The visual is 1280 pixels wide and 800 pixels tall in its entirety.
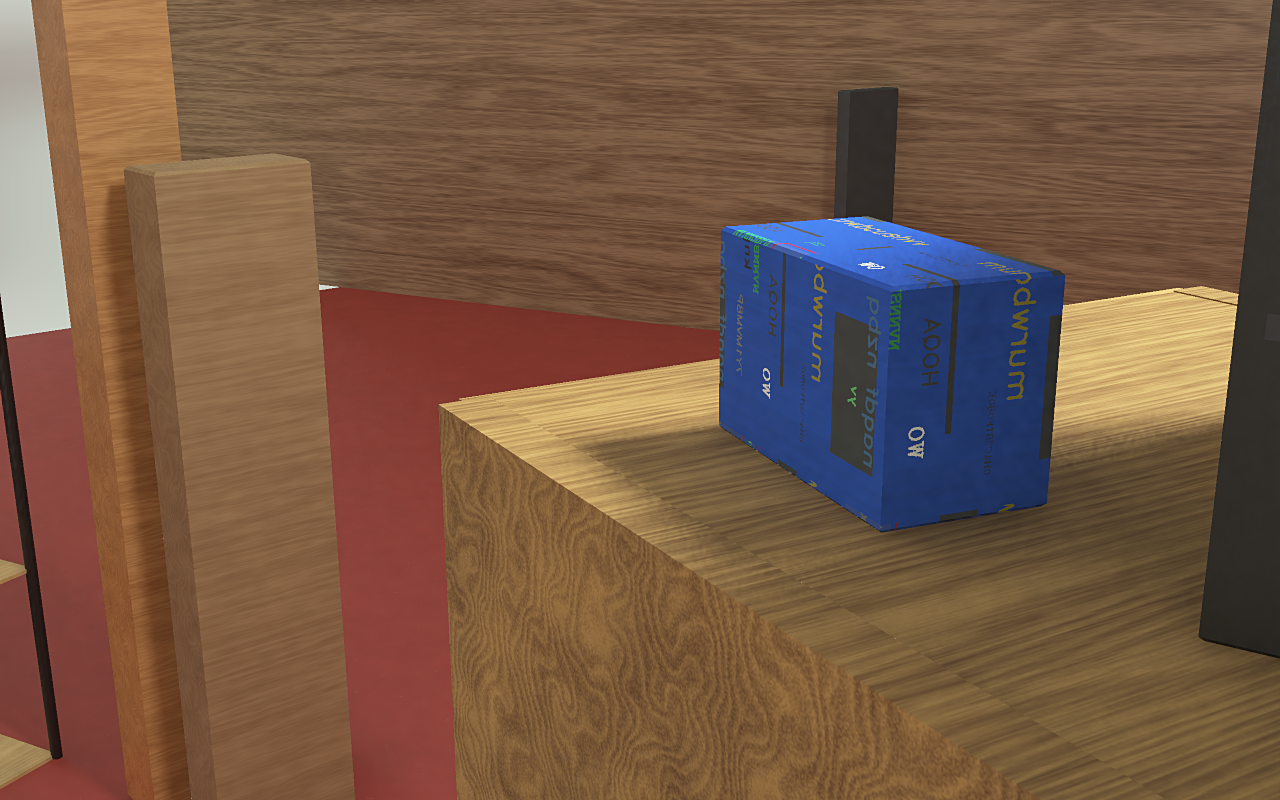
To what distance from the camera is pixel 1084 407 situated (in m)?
0.334

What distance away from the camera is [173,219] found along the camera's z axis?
1592 millimetres

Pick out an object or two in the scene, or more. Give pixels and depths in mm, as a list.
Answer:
- box [891,366]: 249 mm

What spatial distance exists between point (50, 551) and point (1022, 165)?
2.725 m

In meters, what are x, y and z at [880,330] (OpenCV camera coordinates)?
(0.042, -0.012, 0.249)

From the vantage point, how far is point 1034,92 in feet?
12.906

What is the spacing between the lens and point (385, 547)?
9.305ft

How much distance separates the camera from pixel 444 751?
6.826ft

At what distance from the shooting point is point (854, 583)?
9.32 inches

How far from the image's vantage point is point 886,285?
0.247 metres

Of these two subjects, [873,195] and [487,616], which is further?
[873,195]

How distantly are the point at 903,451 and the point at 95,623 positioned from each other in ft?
8.194

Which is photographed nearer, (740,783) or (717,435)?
(740,783)

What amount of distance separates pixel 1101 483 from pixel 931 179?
13.053 ft

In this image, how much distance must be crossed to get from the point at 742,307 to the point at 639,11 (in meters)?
4.301

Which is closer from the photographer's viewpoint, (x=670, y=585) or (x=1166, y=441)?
(x=670, y=585)

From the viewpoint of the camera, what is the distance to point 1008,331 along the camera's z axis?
0.840ft

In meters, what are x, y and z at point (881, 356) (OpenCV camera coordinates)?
(0.043, -0.008, 0.250)
